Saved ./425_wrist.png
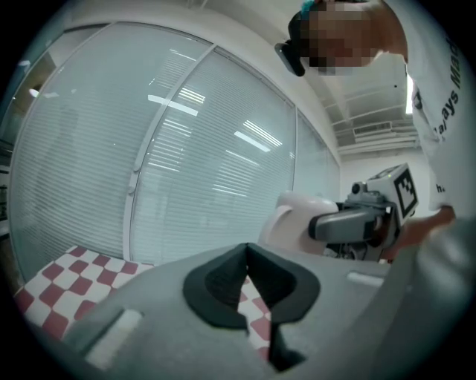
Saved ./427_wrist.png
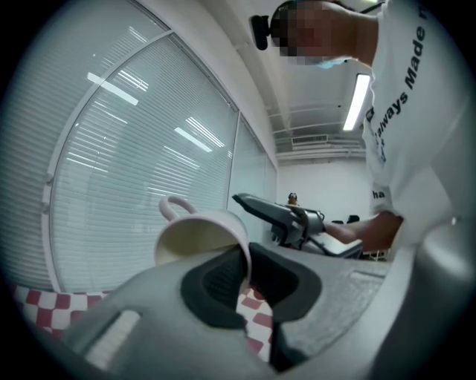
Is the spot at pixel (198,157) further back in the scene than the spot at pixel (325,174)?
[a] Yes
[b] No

[b] No

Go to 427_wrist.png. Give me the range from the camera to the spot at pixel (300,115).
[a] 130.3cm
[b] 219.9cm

[b] 219.9cm

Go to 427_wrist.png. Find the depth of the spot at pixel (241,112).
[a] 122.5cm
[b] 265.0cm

[a] 122.5cm

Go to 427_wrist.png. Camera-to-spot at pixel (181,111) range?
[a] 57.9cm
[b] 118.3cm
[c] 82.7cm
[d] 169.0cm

[a] 57.9cm

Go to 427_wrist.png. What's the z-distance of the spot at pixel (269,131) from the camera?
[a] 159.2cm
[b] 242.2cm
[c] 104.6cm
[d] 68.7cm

[b] 242.2cm

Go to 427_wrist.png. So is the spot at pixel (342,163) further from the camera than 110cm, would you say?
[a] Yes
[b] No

[a] Yes

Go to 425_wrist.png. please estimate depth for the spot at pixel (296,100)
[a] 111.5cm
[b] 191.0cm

[a] 111.5cm

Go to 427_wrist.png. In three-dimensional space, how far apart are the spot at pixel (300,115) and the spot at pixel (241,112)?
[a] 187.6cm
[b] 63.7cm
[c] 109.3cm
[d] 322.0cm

[a] 187.6cm

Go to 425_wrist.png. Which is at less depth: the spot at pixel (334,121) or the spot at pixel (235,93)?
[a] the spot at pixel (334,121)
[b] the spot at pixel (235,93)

[b] the spot at pixel (235,93)

